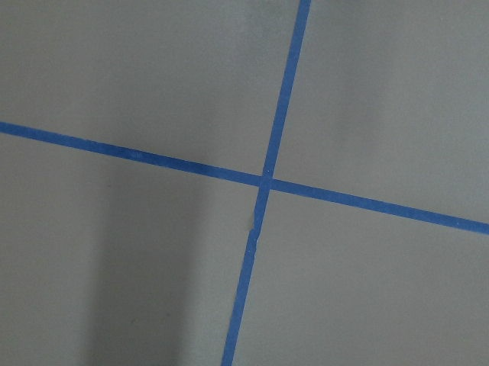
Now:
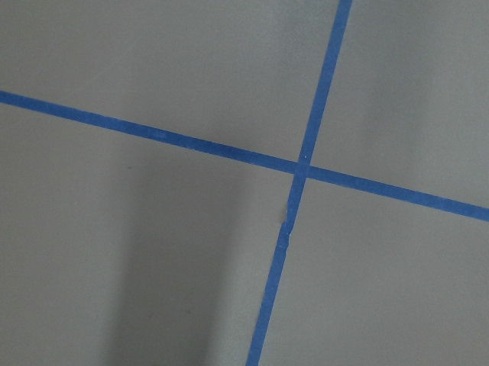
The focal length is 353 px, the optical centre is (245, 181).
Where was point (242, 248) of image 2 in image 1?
[215, 254]
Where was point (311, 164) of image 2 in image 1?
[274, 177]
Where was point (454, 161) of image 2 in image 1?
[395, 170]
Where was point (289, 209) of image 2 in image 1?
[256, 218]
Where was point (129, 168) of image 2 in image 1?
[108, 186]
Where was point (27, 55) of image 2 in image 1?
[8, 84]
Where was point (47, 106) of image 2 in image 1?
[29, 131]
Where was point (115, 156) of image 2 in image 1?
[95, 176]
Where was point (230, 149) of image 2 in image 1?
[201, 166]
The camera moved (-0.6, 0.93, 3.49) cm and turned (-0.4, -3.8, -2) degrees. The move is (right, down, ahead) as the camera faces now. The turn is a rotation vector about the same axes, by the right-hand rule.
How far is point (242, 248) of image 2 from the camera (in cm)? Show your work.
Same point in image 1: (215, 254)
Lens distortion: small
With the camera's turn undone = (215, 254) rotated by (0.4, 3.8, 2) degrees = (236, 250)
Shift in x = 236 − 242 = -6 px, too small to triangulate
Depth by eye ≈ 29.5 cm
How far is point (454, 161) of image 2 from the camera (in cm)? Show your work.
Same point in image 1: (395, 170)
Lens distortion: small
With the camera's turn undone = (395, 170) rotated by (0.4, 3.8, 2) degrees = (424, 173)
Shift in x = 424 − 454 = -30 px
Pixels from centre = 424 − 245 = 179 px
Depth = (focal length × move right − pixels from centre × move ahead) ÷ shift = (353 × (-0.6) − 179 × 3.49) ÷ (-30) = (-211.8 − 624.71) ÷ (-30) = -836.51 ÷ (-30) = 27.9 cm
